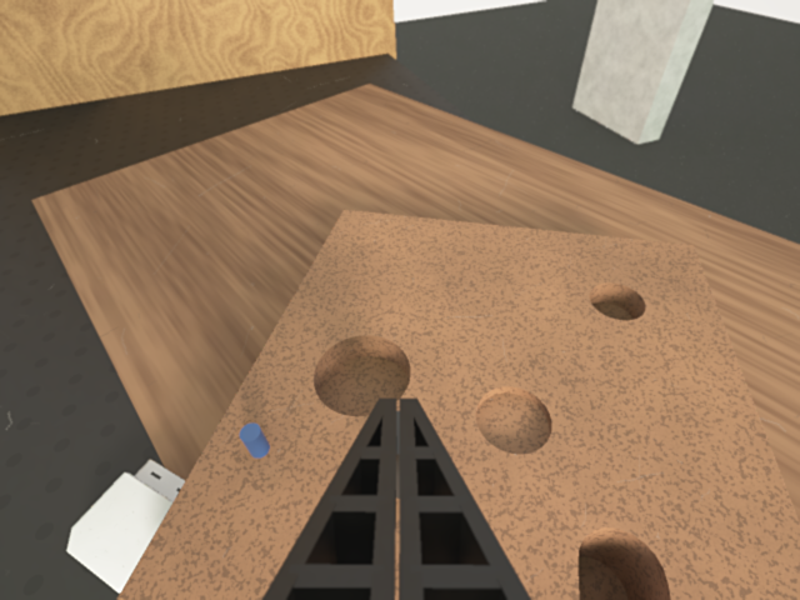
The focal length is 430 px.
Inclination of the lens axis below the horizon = 45 deg
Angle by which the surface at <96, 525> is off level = 0 deg
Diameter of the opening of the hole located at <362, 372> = 0.04 metres
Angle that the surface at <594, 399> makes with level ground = 0 deg
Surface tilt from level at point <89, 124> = 0 deg
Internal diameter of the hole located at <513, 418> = 0.03 metres
